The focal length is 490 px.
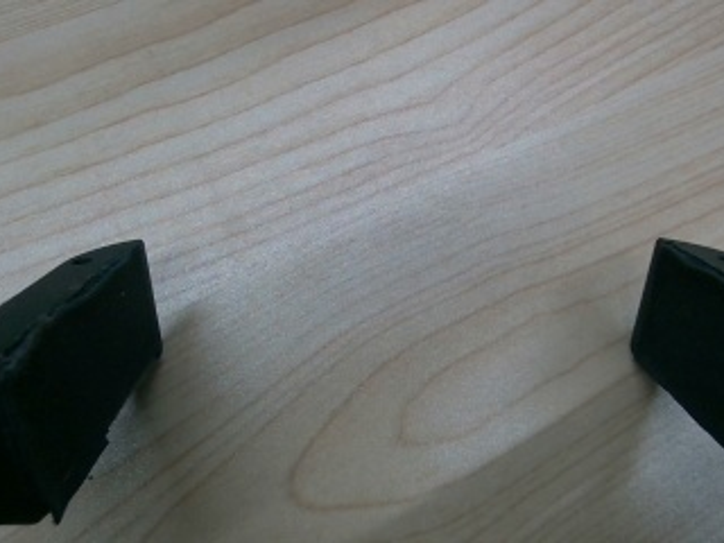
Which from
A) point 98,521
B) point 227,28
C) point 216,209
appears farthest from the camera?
point 227,28

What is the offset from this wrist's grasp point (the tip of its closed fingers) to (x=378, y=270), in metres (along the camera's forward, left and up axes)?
(-0.005, 0.006, 0.002)

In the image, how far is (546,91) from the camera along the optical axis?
0.127m

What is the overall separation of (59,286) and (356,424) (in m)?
0.057

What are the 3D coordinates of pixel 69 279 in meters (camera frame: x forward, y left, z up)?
(0.071, 0.043, -0.001)

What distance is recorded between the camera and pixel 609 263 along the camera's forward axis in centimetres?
10.9

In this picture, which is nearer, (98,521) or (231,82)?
(98,521)

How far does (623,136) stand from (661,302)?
0.191 feet

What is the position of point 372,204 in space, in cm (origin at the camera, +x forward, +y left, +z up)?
(11.3, -0.2, 1.5)

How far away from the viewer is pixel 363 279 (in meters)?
0.106

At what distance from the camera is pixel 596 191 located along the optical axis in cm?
11.6

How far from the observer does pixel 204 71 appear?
0.126 metres

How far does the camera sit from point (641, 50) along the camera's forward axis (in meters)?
0.133

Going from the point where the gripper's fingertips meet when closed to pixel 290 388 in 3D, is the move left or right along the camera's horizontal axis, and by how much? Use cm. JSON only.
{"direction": "left", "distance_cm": 2.4}

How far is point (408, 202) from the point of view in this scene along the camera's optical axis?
0.372ft

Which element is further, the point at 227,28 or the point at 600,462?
the point at 227,28

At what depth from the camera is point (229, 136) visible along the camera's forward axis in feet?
0.388

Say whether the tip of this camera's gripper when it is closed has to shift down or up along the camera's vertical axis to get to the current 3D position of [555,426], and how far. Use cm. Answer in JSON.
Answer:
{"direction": "down", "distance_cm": 2.8}

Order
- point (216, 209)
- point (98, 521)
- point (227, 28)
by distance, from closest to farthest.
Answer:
point (98, 521), point (216, 209), point (227, 28)

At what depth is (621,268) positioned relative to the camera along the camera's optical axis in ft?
0.358

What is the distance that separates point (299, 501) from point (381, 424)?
0.067 ft

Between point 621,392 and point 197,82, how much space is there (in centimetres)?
12.1

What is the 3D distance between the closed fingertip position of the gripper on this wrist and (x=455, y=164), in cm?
3.1

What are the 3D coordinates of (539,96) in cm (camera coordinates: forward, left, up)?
(12.6, -4.6, 4.5)

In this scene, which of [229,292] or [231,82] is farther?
[231,82]

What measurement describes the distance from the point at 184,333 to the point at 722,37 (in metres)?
0.162

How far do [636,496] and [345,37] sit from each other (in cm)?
12.6
